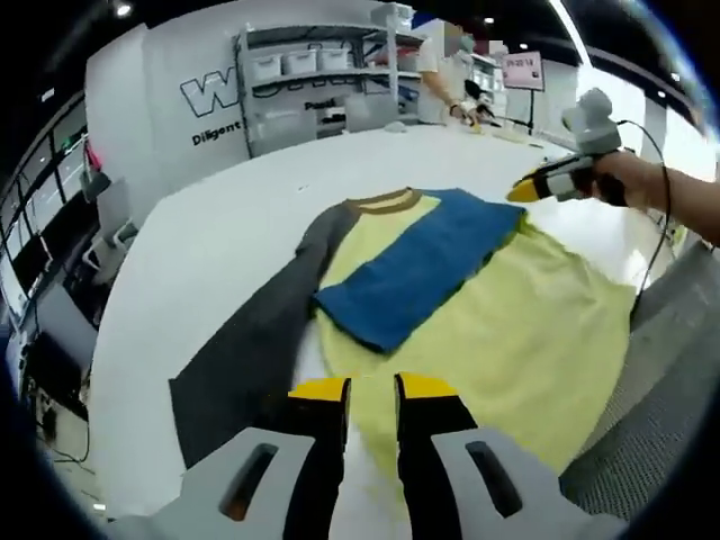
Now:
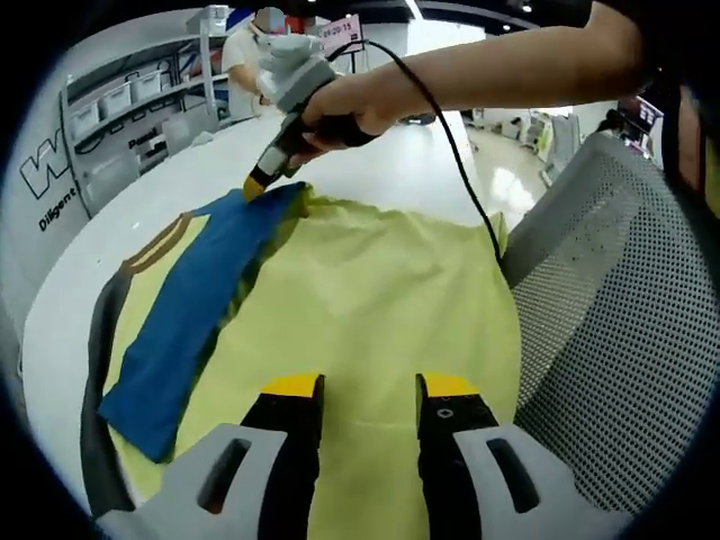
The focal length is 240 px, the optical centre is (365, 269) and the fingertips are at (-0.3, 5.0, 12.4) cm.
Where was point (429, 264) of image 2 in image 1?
[590, 296]
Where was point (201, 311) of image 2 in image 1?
[453, 263]
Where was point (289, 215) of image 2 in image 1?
[512, 227]
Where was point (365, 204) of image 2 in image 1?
[557, 241]
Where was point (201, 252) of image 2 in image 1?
[444, 224]
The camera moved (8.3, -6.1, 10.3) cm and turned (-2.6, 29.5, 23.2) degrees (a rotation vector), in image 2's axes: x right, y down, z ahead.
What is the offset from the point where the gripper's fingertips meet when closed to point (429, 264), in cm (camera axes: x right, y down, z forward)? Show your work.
Same point in image 1: (590, 296)
Lens distortion: too large to triangulate
Depth ~ 19.9 cm
Right of the camera = (x - centre x) * depth / focal length = (429 - 365) * 19.9 / 240 = 5.3 cm
Down from the camera = (y - centre y) * depth / focal length = (264 - 269) * 19.9 / 240 = -0.4 cm
Offset = (right, down, depth) - fingertips = (5.3, -0.4, 19.9) - (-0.3, 5.0, 12.4) = (5.6, -5.4, 7.5) cm
Between the fingers? no
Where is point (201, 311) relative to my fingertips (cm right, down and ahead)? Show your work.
Same point in image 1: (453, 263)
Lens distortion: too large to triangulate
Depth ~ 16.0 cm
Right of the camera ~ -13.4 cm
Down from the camera ~ 3.4 cm
Offset = (right, down, depth) - fingertips = (-13.4, 3.4, 16.0) - (-0.3, 5.0, 12.4) = (-13.1, -1.6, 3.6) cm
Between the fingers? no
